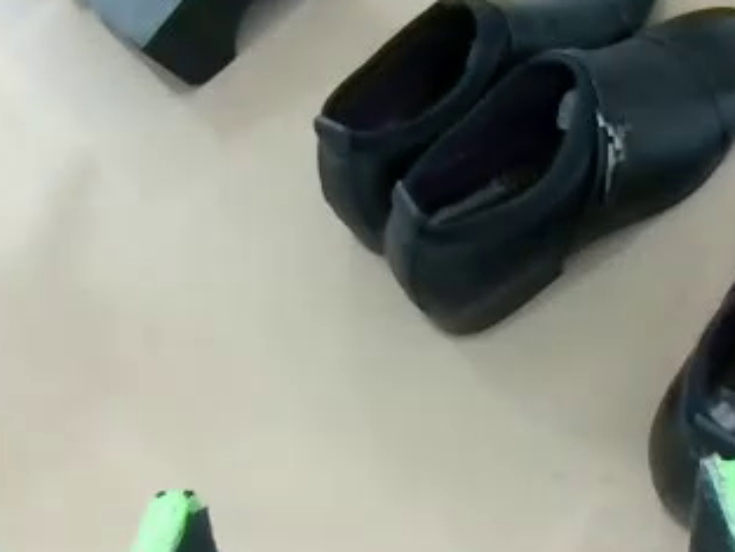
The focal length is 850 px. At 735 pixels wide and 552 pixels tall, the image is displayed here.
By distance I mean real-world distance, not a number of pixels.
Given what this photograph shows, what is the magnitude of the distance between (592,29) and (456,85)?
0.109m

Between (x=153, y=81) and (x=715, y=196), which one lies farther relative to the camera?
(x=153, y=81)

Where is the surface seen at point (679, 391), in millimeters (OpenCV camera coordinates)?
(131, 48, 339)

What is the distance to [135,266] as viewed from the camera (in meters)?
0.552

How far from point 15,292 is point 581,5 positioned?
0.426m

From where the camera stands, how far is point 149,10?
58.2cm

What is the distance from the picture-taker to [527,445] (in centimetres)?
41.7

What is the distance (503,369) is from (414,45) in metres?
0.185

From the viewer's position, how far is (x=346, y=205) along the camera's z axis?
0.454 m

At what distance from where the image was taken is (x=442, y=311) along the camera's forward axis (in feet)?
1.393

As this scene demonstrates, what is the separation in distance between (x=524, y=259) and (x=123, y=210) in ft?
0.991

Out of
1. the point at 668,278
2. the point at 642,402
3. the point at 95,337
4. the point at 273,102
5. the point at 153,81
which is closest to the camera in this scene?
the point at 642,402

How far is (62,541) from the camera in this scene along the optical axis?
46.9cm

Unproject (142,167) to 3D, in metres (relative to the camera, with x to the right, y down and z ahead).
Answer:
(-0.162, -0.078, 0.595)

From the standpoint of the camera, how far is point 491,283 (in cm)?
41.2

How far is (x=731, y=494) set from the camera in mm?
113

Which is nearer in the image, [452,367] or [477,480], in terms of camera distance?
[477,480]

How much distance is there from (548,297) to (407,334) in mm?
80

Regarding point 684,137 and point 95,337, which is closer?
point 684,137

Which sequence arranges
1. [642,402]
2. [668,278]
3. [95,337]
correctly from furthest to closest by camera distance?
[95,337] > [668,278] > [642,402]

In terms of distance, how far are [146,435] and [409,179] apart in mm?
220

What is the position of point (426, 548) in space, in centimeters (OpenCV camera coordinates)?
(2.8, 13.5, 40.6)

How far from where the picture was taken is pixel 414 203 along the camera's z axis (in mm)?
416
